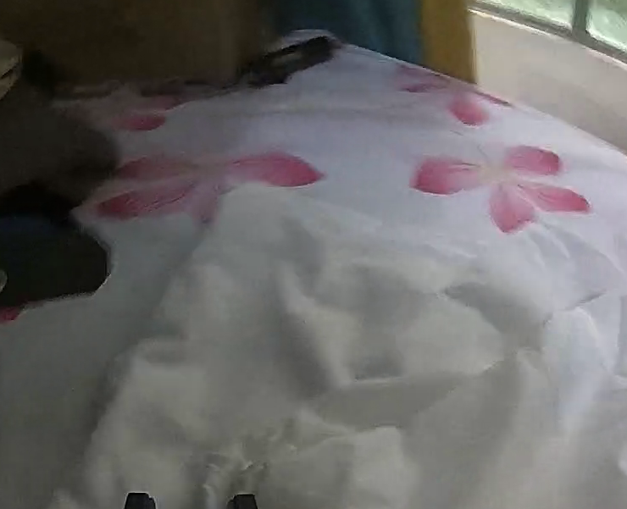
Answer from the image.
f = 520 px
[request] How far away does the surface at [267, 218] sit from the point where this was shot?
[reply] around 22.5 centimetres
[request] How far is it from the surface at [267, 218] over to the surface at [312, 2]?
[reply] around 28.2 centimetres
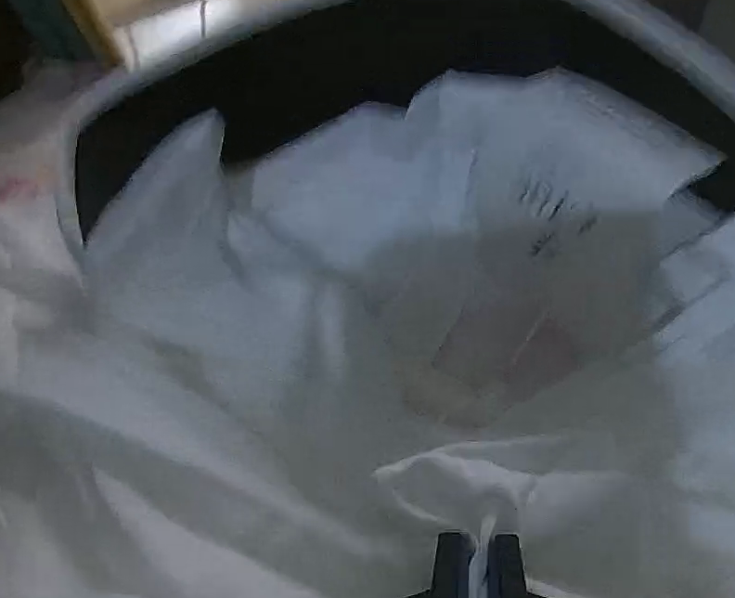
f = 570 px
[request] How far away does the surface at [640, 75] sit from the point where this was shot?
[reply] around 13.7 centimetres
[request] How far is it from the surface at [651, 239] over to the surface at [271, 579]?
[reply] around 12.5 centimetres
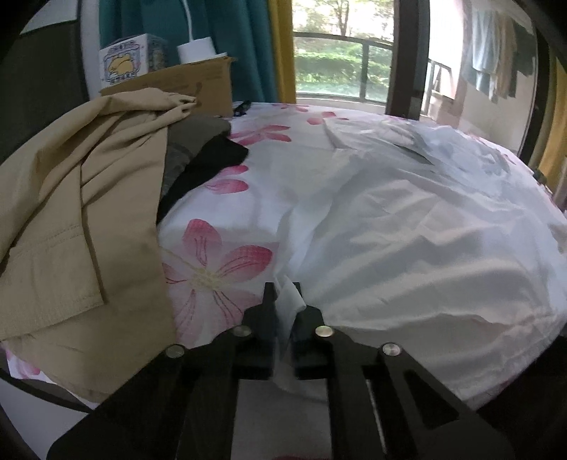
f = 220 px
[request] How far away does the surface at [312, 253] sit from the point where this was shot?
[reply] around 15.2 centimetres
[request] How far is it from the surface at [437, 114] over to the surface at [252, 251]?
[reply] around 230.0 centimetres
